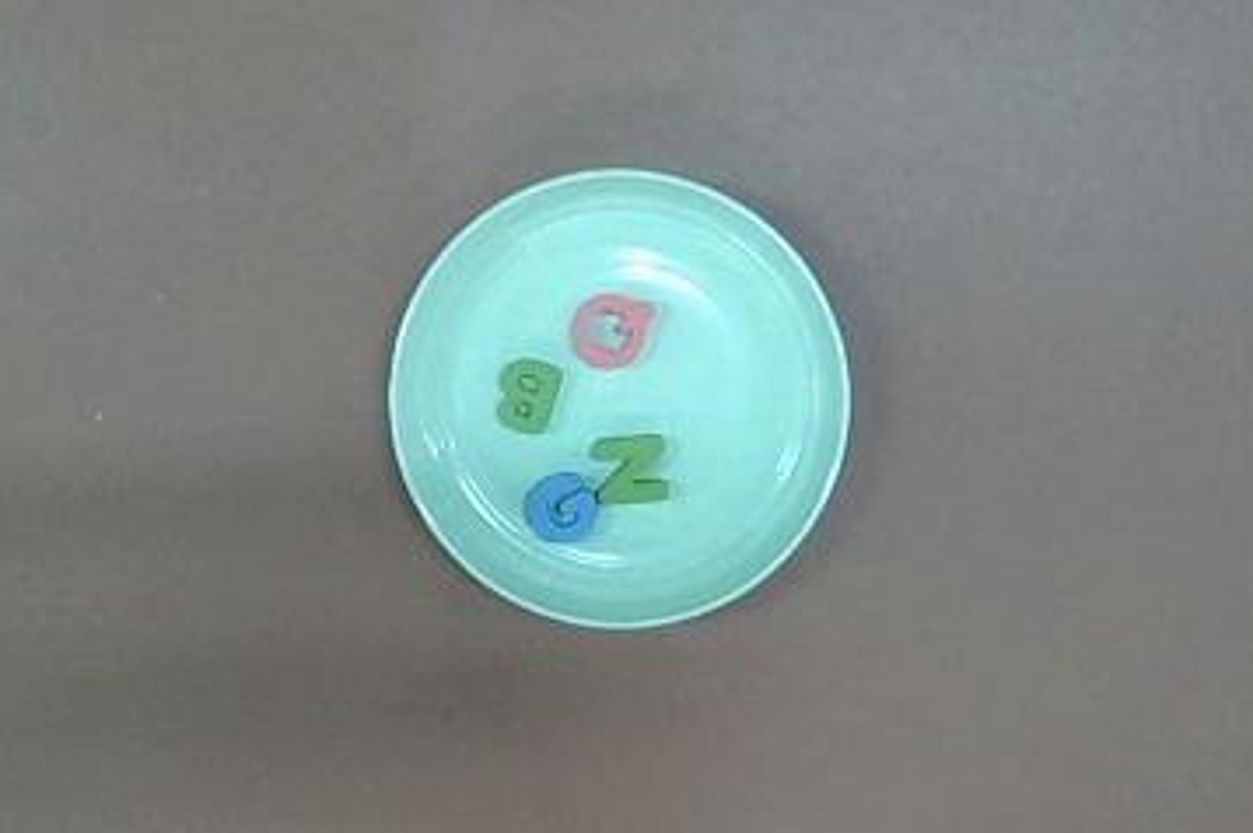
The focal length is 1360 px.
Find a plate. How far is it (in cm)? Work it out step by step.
Pixel: (621, 379)
Endpoints: (458, 238), (782, 562)
Size in pixels = sqrt((782 - 458)**2 + (562 - 238)**2) = 458 px
Physical size ~ 19.8 cm
Distance from the camera = focal length * physical size / size in pixels = 1360 * 19.8 / 458 = 58.8 cm
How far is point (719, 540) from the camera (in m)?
0.611
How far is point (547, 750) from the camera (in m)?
0.639
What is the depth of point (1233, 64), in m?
0.573
